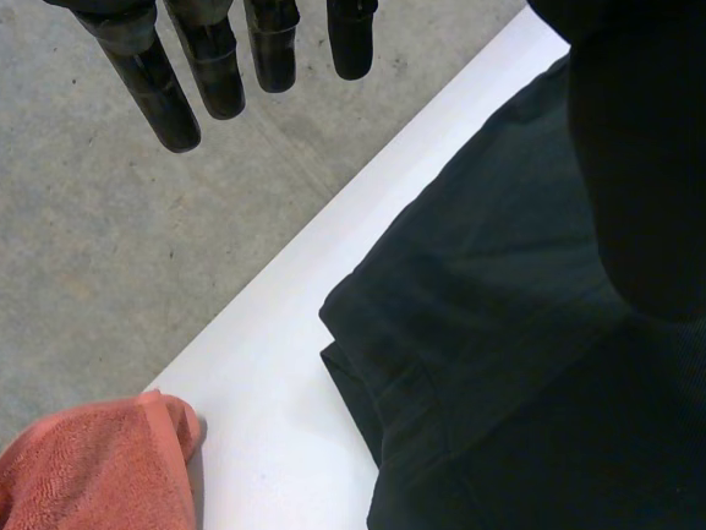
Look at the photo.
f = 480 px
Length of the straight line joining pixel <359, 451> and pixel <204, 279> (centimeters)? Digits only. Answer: 45
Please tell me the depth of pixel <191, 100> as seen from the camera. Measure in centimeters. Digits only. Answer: 61
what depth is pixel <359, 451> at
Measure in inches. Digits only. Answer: 10
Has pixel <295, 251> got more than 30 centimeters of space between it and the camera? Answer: Yes.
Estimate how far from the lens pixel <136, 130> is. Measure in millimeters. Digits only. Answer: 591
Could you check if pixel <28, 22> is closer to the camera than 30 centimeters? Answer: No.
